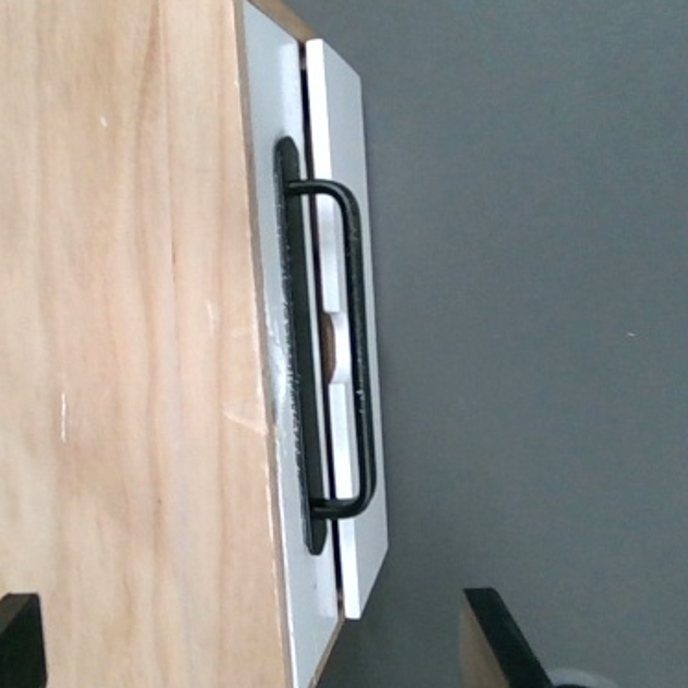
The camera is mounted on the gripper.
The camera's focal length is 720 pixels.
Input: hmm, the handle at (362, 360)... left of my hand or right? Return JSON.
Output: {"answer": "right"}
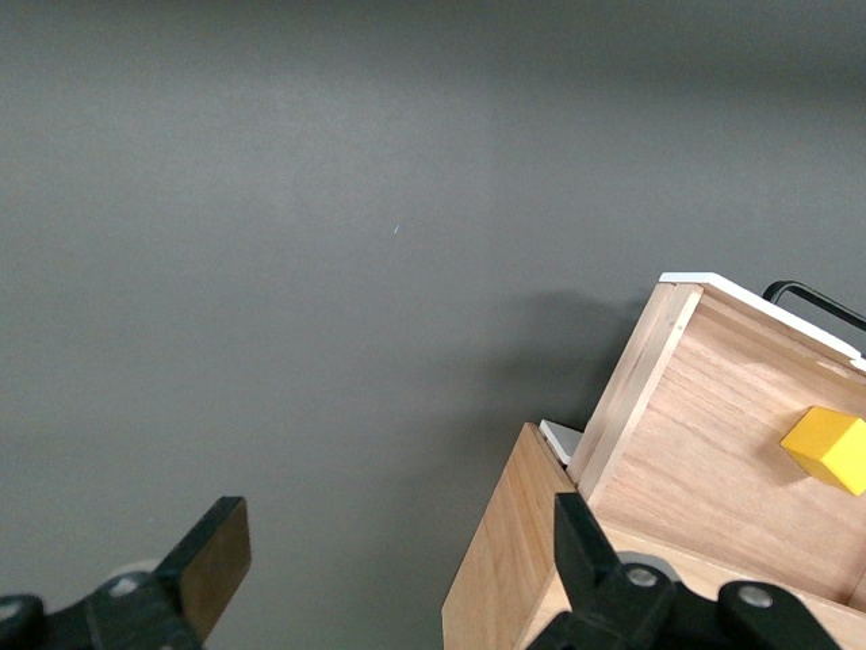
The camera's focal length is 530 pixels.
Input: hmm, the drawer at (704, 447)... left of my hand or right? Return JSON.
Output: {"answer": "right"}
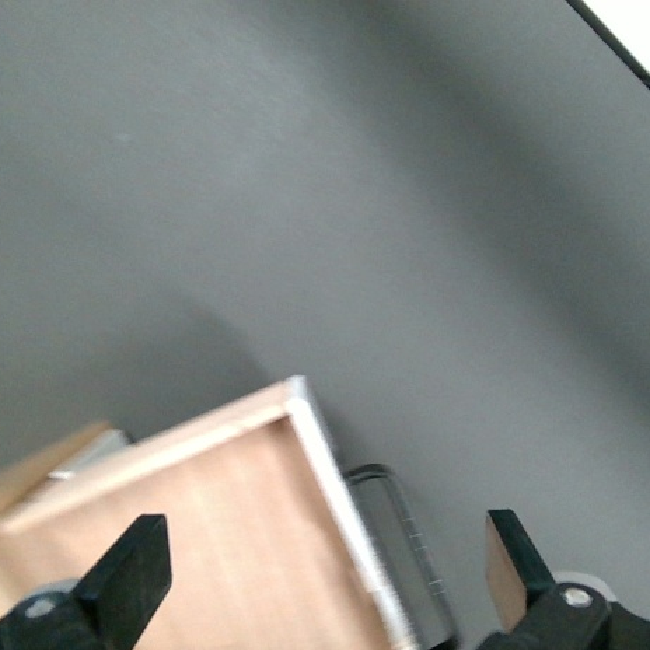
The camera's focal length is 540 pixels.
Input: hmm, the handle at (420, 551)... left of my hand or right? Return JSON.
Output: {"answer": "right"}
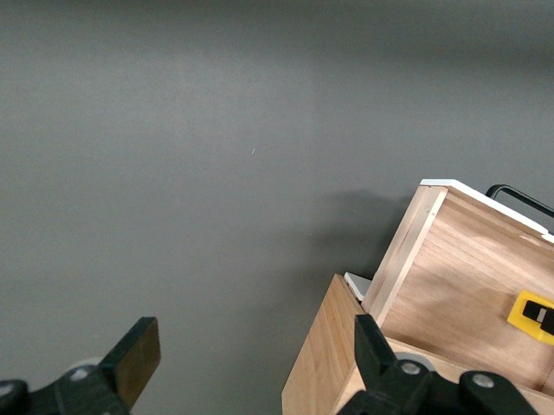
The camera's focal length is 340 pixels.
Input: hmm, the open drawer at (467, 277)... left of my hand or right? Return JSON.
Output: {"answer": "right"}
